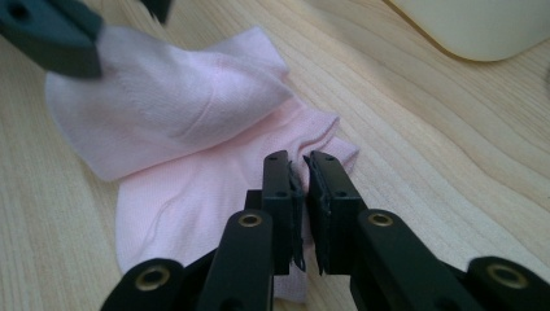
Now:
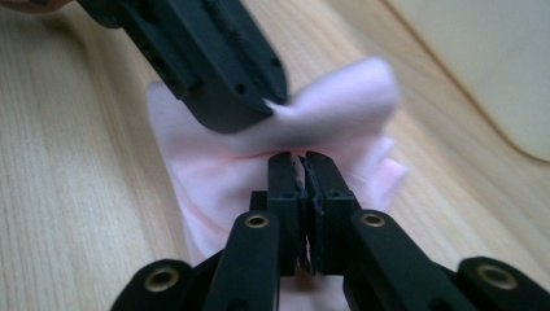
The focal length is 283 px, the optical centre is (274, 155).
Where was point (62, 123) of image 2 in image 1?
[16, 96]
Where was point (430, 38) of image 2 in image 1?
out of view
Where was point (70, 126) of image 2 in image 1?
[23, 98]
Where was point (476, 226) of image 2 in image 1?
[404, 130]
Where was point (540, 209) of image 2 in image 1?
[472, 107]
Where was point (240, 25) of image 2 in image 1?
moved
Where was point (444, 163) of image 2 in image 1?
[373, 80]
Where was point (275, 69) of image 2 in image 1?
moved
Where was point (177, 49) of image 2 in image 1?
out of view
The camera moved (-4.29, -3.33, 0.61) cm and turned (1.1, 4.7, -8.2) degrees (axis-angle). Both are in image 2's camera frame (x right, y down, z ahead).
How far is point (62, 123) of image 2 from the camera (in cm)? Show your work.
Match in image 1: (16, 96)
Lens distortion: small
Corrected for the turn = (16, 96) rotated by (-1.1, -4.7, 8.2) degrees = (-16, 56)
Parallax in x = -16 - 62 = -78 px
Pixels from centre = -16 - 274 = -290 px
Depth = (focal length × move right - pixels from centre × move ahead) / parallax = (283 × (-4.29) - (-290) × 0.61) / (-78) = (-1214.07 - (-176.9)) / (-78) = -1037.17 / (-78) = 13.3 cm
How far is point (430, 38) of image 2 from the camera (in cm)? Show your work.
Match in image 1: out of view, so can't triangulate
Depth ≈ 17.2 cm
